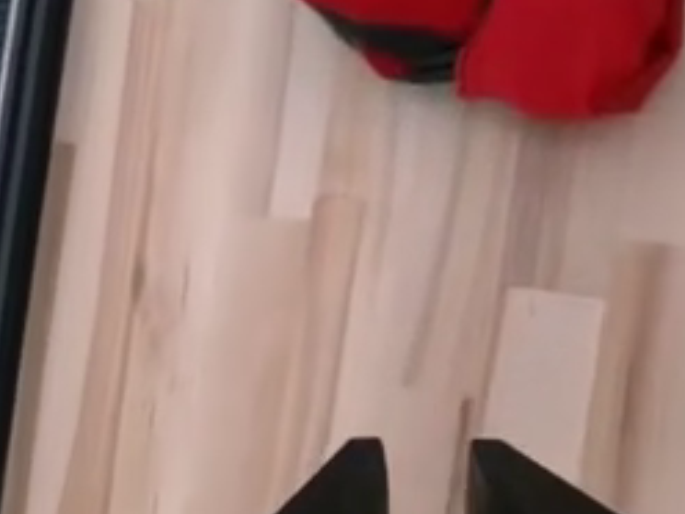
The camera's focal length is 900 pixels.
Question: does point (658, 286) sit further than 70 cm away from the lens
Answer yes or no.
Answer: no

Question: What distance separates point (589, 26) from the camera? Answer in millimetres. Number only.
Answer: 346

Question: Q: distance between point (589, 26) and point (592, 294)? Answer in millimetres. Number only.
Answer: 108

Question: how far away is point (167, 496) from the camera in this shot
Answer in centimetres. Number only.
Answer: 43.6

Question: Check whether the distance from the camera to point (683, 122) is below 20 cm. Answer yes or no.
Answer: no

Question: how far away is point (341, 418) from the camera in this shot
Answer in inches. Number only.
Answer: 16.1

